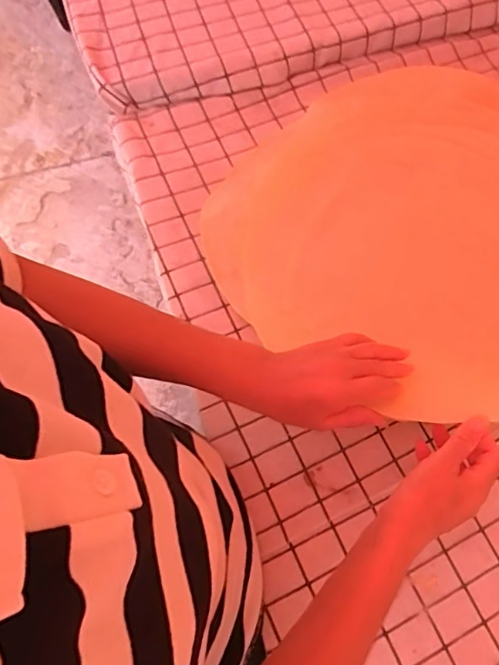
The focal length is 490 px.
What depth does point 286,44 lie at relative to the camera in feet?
2.23

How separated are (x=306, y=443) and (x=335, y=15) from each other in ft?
1.96

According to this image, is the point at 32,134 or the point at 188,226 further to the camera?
the point at 32,134

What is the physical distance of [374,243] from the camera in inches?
21.36

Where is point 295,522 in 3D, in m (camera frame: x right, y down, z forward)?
(0.052, 0.182, 0.478)

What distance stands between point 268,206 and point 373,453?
318 mm

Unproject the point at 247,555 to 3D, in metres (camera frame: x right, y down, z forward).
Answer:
(0.008, 0.186, 0.427)

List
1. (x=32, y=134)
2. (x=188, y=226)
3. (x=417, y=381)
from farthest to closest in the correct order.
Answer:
(x=32, y=134)
(x=188, y=226)
(x=417, y=381)

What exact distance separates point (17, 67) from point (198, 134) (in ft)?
4.87

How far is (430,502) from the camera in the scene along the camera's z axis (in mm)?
338

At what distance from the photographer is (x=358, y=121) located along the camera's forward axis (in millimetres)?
622

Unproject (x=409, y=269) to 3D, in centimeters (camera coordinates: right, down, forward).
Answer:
(18.4, -7.0, 51.9)

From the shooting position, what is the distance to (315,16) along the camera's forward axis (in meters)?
0.69

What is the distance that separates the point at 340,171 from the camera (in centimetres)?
59.6

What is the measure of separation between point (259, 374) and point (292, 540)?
0.568 ft

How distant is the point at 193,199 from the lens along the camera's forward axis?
646 mm

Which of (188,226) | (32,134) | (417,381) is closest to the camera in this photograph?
(417,381)

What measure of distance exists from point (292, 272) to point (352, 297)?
7.8cm

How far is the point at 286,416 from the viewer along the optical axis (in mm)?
422

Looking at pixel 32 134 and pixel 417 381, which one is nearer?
pixel 417 381

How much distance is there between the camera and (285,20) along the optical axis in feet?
2.29

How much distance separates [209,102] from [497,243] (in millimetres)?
428
